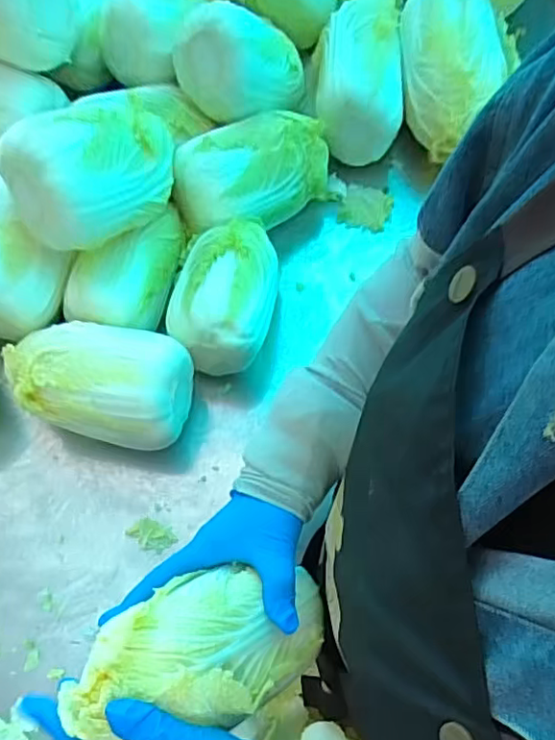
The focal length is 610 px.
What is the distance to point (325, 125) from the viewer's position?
0.733m

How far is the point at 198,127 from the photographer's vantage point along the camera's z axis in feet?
2.353

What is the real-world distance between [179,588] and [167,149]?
0.456 meters

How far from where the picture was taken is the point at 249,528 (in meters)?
0.376

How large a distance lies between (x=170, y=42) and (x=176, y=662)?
0.615m

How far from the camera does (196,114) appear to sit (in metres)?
0.708

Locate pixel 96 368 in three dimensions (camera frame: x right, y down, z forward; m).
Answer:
(-0.159, 0.011, 0.561)

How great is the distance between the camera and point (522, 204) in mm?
262

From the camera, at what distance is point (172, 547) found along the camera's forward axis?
0.571 metres

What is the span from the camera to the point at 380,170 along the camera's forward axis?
2.548ft

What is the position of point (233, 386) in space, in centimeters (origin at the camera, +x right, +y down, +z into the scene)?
(-4.5, 3.0, 65.9)

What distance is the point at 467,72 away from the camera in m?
0.736

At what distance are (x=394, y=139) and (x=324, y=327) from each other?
0.752 feet

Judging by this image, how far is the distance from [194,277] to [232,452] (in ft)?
0.551

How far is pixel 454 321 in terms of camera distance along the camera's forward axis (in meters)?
0.273

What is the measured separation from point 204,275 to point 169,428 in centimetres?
14.6

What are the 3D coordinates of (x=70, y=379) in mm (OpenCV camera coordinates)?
(-184, 20, 565)

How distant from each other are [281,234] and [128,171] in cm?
20.7
